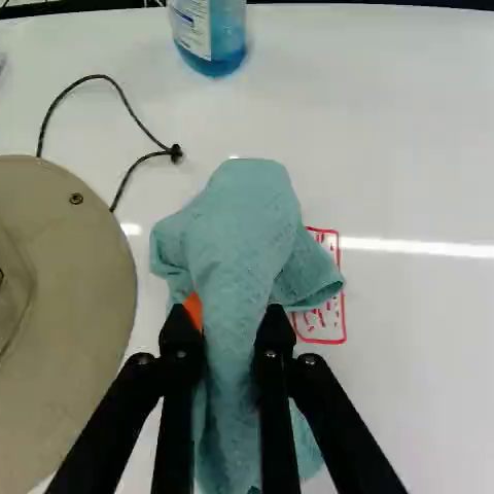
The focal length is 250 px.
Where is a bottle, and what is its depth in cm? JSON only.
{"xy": [213, 42], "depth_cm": 26.3}
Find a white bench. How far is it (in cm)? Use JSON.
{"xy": [431, 154], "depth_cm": 24.8}
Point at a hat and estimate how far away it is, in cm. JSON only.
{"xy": [76, 279], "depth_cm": 21.3}
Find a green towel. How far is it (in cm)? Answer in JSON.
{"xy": [241, 237], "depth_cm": 12.4}
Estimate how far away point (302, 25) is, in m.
0.33
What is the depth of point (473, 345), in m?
0.19
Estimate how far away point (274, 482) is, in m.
0.08
